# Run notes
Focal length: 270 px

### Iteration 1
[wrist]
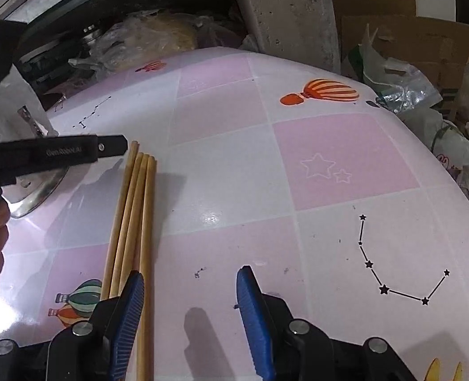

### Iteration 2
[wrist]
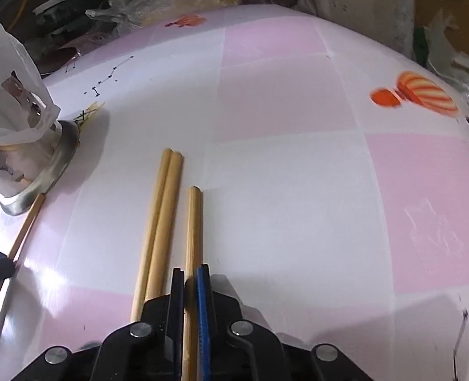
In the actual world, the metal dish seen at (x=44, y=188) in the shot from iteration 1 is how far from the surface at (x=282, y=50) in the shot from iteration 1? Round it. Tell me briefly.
Just about 40 cm.
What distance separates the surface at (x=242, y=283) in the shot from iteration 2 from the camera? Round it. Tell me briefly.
Approximately 13 cm.
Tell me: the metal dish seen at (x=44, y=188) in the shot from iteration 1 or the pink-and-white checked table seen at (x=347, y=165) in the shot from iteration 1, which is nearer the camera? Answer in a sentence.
The nearer one is the pink-and-white checked table.
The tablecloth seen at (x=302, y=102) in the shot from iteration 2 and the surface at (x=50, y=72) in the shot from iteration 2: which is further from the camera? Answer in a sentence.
That's the surface at (x=50, y=72) in the shot from iteration 2.
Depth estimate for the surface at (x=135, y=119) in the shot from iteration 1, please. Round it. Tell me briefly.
31 cm, roughly.
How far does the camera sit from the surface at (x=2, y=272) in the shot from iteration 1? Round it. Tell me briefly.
Approximately 20 cm.
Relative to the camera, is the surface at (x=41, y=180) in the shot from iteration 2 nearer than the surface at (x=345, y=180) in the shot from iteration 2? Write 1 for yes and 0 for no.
0
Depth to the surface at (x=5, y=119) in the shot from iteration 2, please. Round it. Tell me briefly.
Depth: 15 cm.
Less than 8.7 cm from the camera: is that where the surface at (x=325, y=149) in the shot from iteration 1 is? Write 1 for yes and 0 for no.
0
